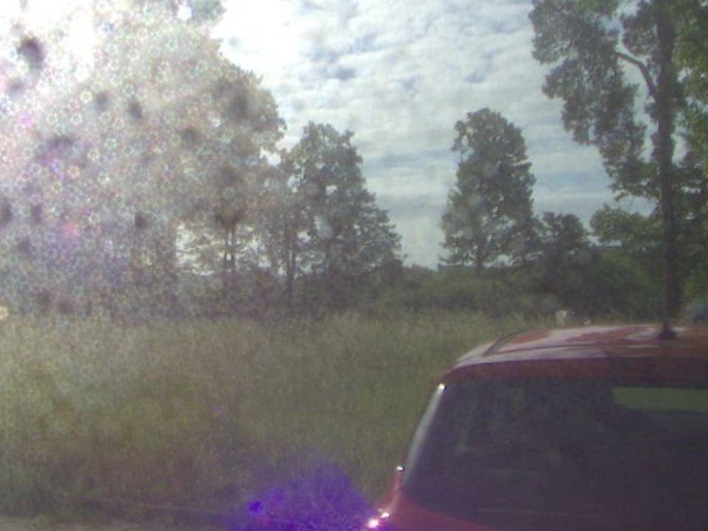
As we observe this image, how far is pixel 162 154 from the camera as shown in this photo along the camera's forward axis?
5642cm

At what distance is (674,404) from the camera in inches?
107

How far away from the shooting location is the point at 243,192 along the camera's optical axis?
54511mm

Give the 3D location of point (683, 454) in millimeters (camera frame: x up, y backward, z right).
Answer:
(-768, -4580, 1343)

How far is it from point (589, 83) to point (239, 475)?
4271 centimetres

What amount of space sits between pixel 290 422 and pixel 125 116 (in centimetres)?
4411

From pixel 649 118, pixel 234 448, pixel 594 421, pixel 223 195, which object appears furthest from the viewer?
pixel 223 195

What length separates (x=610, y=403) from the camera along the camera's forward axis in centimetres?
273

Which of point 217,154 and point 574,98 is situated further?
point 217,154

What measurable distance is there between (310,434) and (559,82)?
40.9 meters

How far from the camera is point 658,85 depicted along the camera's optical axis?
45731 millimetres

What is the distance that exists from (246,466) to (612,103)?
135ft

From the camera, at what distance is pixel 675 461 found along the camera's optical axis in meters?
4.59

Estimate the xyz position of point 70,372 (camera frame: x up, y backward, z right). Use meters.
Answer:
(-0.89, -8.40, -2.45)

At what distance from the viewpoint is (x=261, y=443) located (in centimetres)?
837

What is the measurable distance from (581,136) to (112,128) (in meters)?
22.3

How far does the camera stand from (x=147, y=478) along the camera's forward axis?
7.62m

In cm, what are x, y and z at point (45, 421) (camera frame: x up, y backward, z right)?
(-132, -849, -270)

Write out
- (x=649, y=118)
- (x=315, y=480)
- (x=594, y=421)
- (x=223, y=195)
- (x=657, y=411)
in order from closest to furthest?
(x=657, y=411) < (x=594, y=421) < (x=315, y=480) < (x=649, y=118) < (x=223, y=195)

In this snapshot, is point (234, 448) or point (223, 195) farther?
point (223, 195)

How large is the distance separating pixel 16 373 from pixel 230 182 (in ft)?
140

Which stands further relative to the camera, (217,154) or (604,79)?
(217,154)

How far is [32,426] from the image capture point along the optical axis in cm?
825
